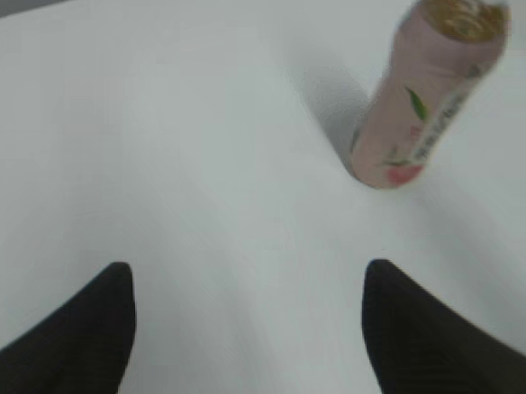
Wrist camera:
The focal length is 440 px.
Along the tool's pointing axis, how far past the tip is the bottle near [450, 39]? 0.159 metres
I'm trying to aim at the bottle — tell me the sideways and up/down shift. 0.115 metres to the right, 0.051 metres up
